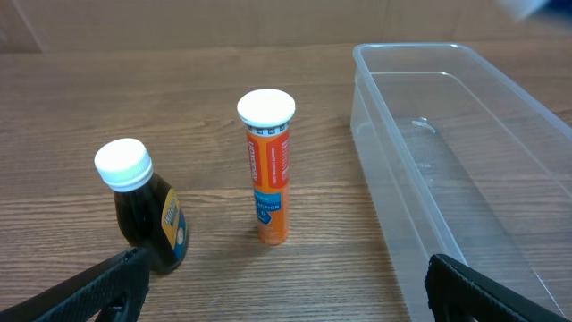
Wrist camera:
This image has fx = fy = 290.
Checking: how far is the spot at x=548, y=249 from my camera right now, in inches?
9.3 in

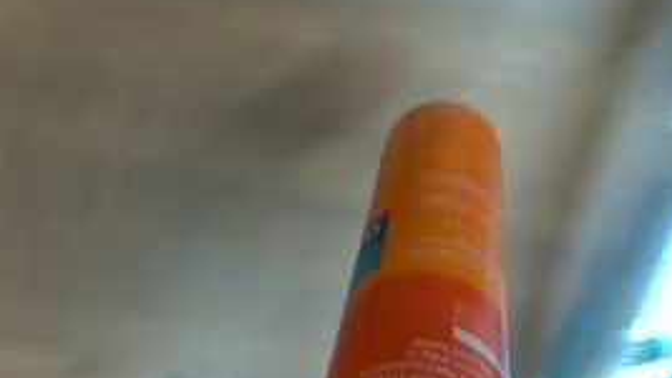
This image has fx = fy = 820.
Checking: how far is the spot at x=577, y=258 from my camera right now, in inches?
12.8 in

